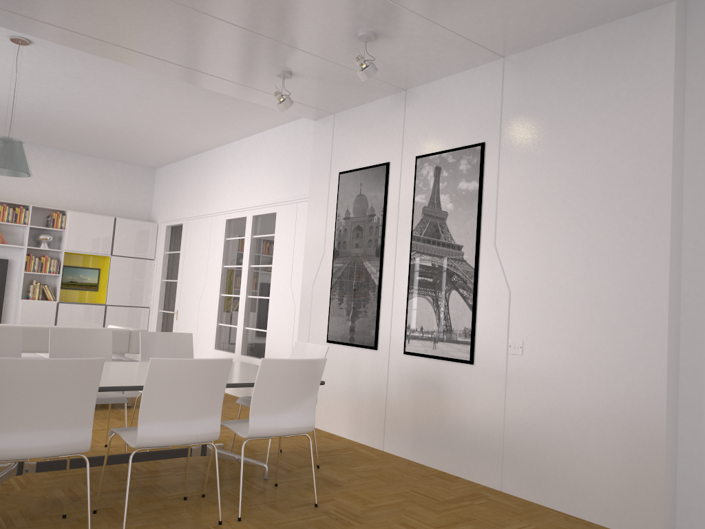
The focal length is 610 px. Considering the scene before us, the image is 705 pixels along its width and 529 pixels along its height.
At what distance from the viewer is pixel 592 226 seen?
13.5 feet

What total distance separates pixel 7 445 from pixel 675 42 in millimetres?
4343

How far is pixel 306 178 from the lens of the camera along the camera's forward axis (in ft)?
23.7

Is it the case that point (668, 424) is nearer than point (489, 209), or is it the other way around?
point (668, 424)

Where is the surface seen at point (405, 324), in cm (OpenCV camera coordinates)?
(47, 65, 540)

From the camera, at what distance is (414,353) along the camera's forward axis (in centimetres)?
528

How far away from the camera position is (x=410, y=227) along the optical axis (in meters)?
5.50

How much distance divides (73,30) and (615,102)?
4190mm

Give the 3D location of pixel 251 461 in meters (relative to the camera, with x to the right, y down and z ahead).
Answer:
(-0.72, 1.49, 4.35)

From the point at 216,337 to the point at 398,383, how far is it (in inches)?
155

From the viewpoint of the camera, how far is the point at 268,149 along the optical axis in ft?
26.2

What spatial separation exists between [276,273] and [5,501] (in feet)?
14.0

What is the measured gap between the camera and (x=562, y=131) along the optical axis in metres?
4.38

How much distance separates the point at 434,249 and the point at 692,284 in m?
2.03

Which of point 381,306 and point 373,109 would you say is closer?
point 381,306

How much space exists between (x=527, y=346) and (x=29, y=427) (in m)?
3.19

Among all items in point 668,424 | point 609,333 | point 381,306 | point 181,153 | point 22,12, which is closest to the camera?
point 668,424

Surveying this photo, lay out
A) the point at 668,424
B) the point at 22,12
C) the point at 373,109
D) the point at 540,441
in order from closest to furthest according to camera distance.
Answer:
the point at 668,424 < the point at 540,441 < the point at 22,12 < the point at 373,109

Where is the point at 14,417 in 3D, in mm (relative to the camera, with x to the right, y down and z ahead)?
(-1548, 758, 2799)

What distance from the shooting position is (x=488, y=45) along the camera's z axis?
468 centimetres

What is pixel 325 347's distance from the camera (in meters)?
4.90

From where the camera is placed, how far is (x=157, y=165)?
1080 centimetres

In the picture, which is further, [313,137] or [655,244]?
[313,137]
